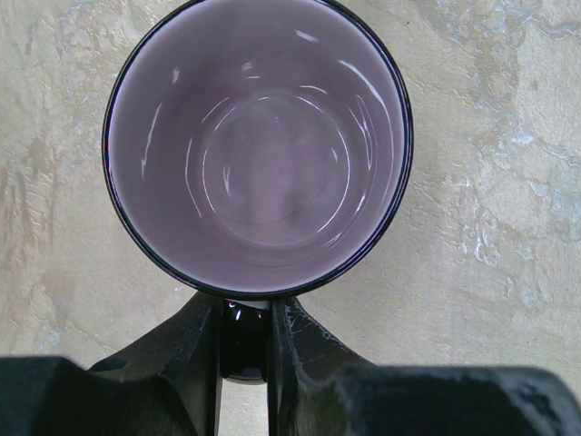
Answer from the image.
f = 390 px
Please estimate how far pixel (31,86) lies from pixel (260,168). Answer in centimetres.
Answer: Roughly 15.1 centimetres in a straight line.
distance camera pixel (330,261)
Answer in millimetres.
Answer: Somewhere near 113 millimetres.
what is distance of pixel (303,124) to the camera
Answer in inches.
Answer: 5.8 inches or so.
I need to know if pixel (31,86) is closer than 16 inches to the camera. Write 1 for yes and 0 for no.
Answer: 1
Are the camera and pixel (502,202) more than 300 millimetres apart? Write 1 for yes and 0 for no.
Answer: 0
